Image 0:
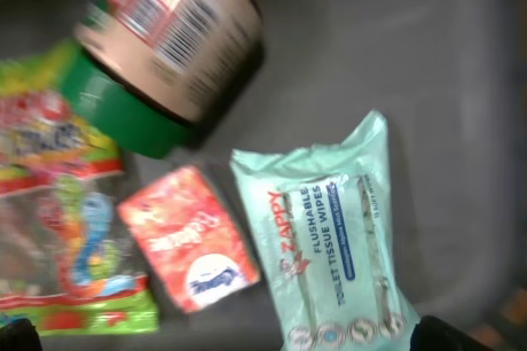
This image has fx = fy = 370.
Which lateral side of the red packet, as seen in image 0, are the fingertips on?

Right.

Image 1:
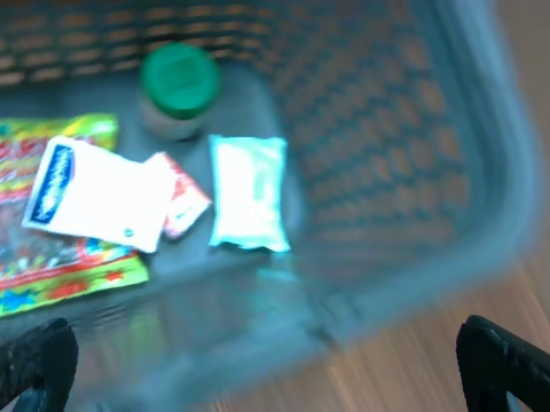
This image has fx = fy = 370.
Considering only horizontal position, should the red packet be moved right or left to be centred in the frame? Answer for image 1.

Right.

